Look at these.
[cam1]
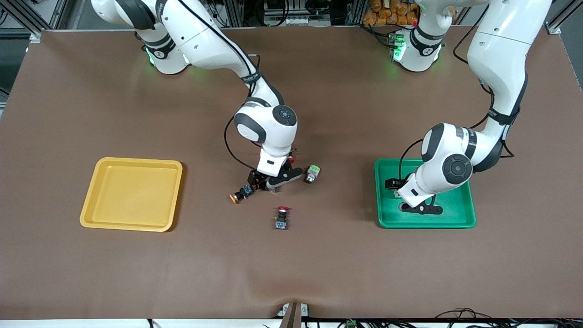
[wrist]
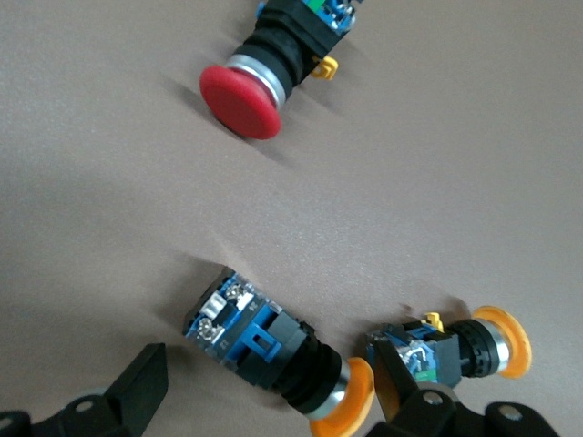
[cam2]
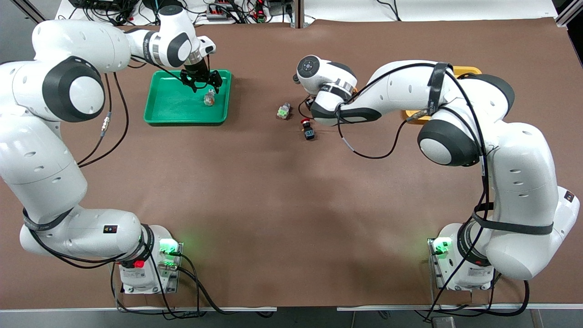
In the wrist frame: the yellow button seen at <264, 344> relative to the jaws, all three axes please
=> left 0.0 centimetres, then up 1.6 centimetres, then back 3.0 centimetres
